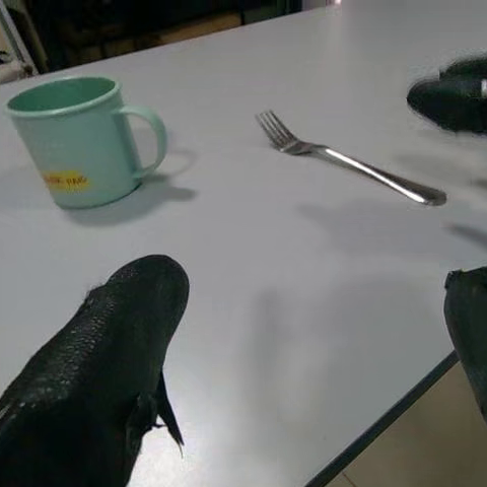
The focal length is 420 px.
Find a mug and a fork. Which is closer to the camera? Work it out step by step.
Mug: at (70, 121), depth ≈ 27.0 cm
Fork: at (282, 139), depth ≈ 38.0 cm
Compare the depths: 27.0 < 38.0
Answer: mug
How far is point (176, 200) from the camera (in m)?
0.319
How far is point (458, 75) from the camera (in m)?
0.214
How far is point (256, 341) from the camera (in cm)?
21.5
